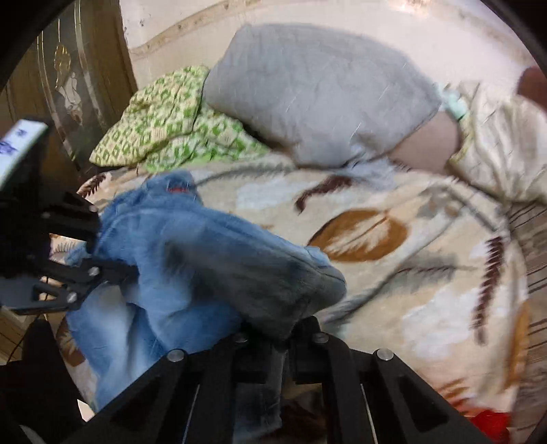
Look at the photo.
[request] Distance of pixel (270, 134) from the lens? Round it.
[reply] About 42 centimeters
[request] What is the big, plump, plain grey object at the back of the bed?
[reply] A pillow
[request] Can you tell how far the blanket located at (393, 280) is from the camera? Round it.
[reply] About 23 centimeters
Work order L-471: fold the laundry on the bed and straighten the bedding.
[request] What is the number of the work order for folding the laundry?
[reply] The work order number is L-471.
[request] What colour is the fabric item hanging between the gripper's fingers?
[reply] Blue
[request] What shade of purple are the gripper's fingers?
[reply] The gripper's fingers are black, not purple.
